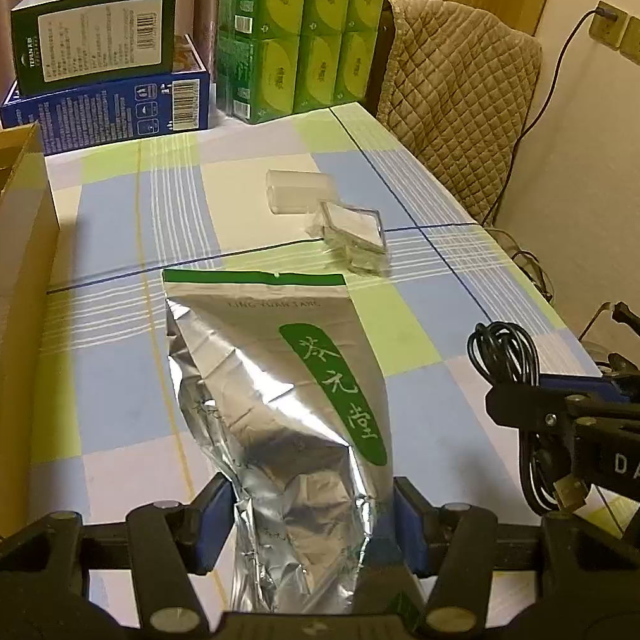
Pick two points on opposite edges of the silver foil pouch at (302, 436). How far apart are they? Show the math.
Real span ≈ 6.0 cm
Opposite edges: (200, 445), (389, 430)
Apparent span = √((389 − 200)² + (445 − 430)²) = 190 px
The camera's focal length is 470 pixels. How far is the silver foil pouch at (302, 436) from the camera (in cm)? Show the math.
Distance = focal length × real span ÷ apparent span = 470 × 6.0 ÷ 190 = 14.8 cm
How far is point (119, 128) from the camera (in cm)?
52.2
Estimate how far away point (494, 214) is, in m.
1.092
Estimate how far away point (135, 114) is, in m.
0.516
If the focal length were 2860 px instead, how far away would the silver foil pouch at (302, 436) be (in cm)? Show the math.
Distance = focal length × real span ÷ apparent span = 2860 × 6.0 ÷ 190 = 90.3 cm
